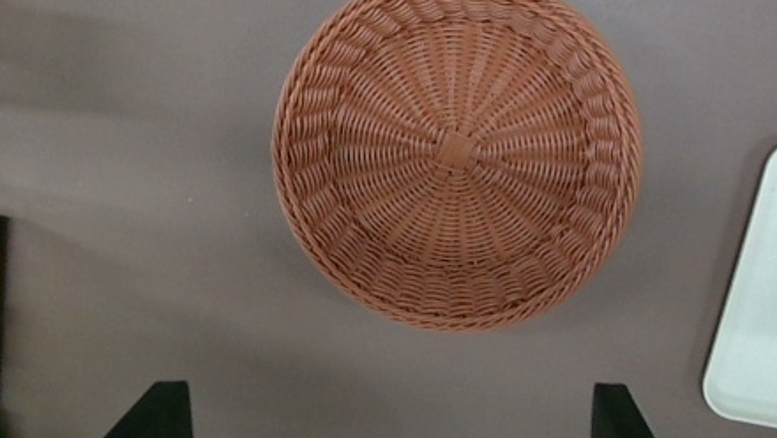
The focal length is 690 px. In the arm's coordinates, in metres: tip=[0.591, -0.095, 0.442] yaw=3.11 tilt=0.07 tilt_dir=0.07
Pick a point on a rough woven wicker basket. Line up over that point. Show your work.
Rough woven wicker basket: at (456, 122)
Spot straight below the gripper: (466, 150)
Gap right in the picture ≈ -0.008 m
Gap up in the picture ≈ 0.024 m
Picture right, in the arm's axes = (cos(yaw), sin(yaw)) = (cos(3.11), sin(3.11)) = (-1.000, 0.032)
Picture up, in the arm's axes = (-sin(yaw), cos(yaw)) = (-0.032, -1.000)
Move = gap right * picture right + gap up * picture up = -0.008 * (-1.000, 0.032) + 0.024 * (-0.032, -1.000) = (0.007, -0.024) m
New position = tip + move = (0.591, -0.095) + (0.007, -0.024) = (0.598, -0.119) m
Length of the move = sqrt(0.007^2 + (-0.024)^2) = 0.025 m
Lined up already (within 0.02 m)? 0.025 >= 0.02, so no
